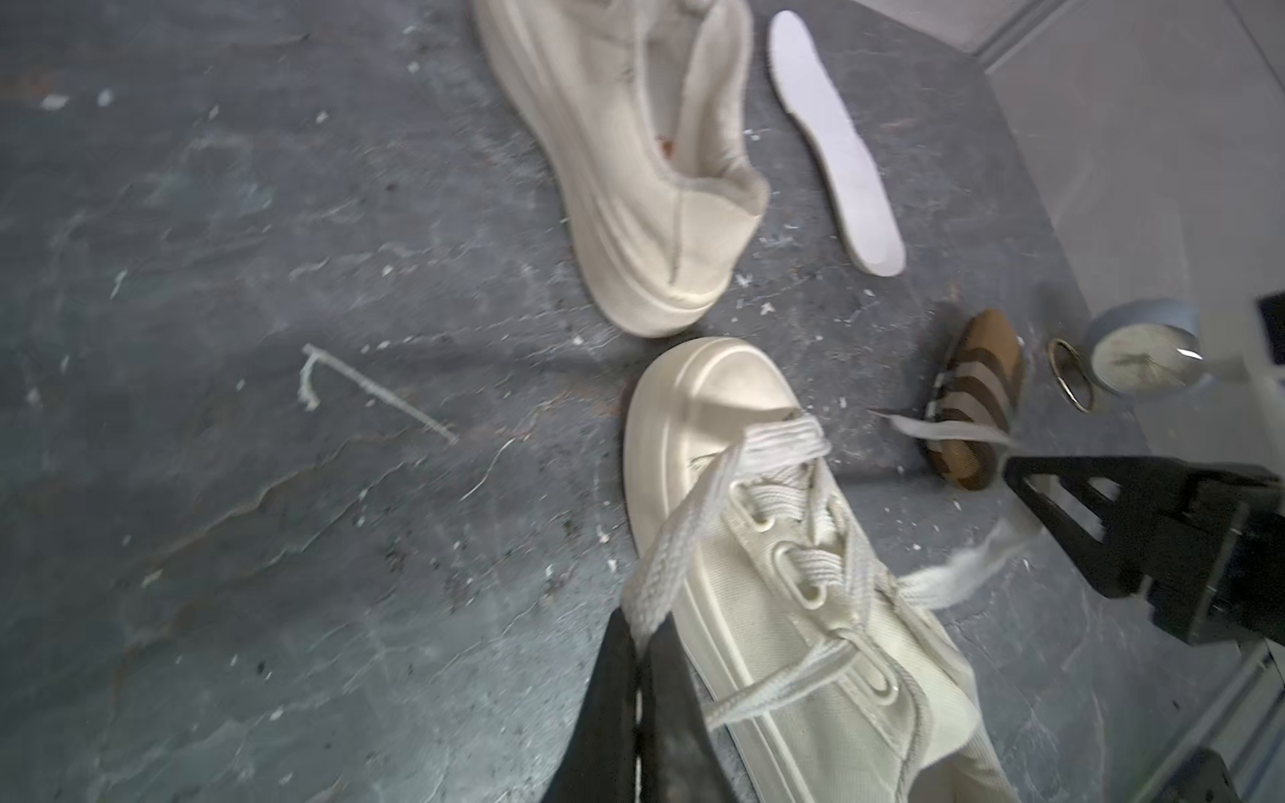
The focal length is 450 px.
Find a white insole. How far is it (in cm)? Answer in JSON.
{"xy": [805, 87], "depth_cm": 40.2}
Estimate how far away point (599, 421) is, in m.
0.233
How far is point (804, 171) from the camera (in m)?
0.374
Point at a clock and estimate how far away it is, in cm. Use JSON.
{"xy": [1140, 358], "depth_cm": 40.8}
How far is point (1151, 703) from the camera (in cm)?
35.4
